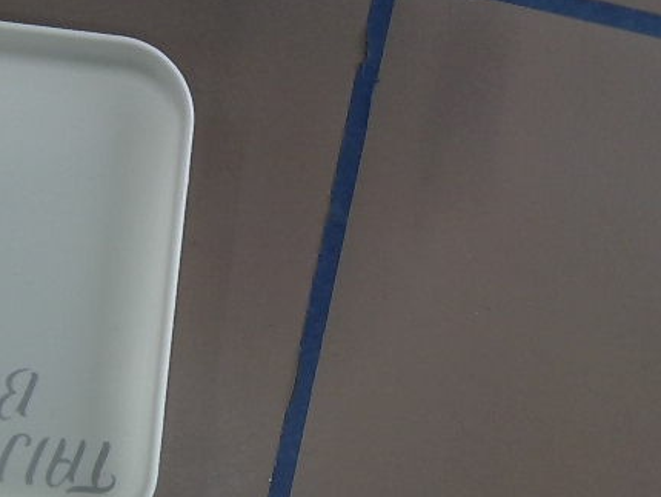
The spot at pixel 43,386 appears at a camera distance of 31.3cm.
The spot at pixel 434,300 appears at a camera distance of 33.9cm.
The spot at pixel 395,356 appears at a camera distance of 33.9cm.
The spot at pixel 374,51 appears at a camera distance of 32.6cm.
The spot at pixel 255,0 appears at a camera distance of 31.6cm.
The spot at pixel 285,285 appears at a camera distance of 32.8cm.
